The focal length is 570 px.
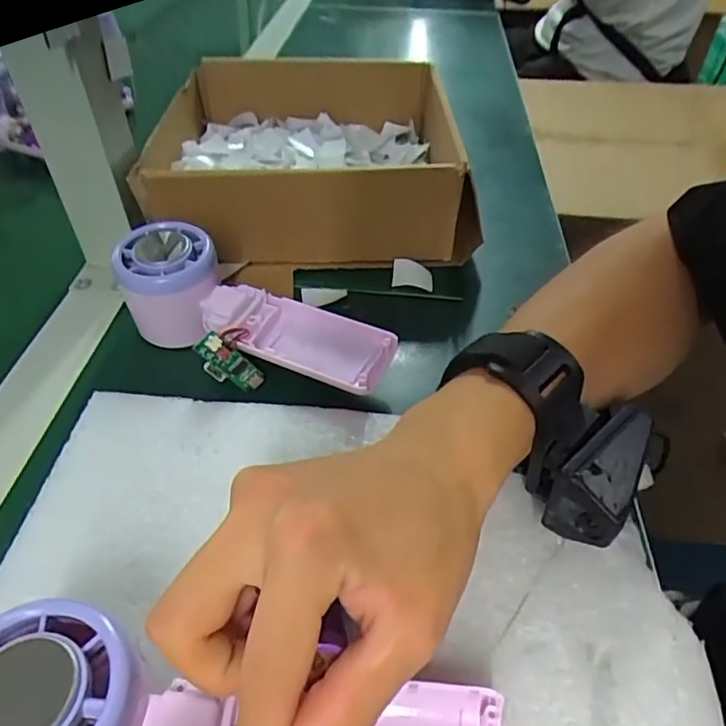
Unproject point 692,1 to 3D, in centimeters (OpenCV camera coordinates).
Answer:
(60.3, -66.4, 104.0)

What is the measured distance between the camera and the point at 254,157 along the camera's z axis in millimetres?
446

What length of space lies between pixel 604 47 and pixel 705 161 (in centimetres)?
44.4

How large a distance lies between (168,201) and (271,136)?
157 millimetres

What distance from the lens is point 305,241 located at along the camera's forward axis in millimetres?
382

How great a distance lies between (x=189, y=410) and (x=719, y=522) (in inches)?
40.07

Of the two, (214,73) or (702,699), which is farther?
(214,73)

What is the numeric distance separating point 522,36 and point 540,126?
0.540 metres

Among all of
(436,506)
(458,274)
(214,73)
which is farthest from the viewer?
(214,73)

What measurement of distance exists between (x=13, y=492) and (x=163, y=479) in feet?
0.226

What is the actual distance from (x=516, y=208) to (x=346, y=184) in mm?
173

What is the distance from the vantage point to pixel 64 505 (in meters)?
0.255

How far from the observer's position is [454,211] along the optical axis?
369 millimetres

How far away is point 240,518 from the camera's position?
0.569 feet

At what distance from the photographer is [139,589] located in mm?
231

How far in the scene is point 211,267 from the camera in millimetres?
334

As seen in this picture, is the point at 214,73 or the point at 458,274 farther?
the point at 214,73

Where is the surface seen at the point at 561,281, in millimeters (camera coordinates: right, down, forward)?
(108, -45, 309)

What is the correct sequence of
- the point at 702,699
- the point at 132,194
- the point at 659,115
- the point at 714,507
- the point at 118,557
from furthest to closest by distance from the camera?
the point at 714,507
the point at 659,115
the point at 132,194
the point at 118,557
the point at 702,699

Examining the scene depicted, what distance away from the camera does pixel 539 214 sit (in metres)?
0.453

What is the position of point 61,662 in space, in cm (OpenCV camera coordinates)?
(-8.7, 8.7, 16.4)

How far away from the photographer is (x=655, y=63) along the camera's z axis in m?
1.081
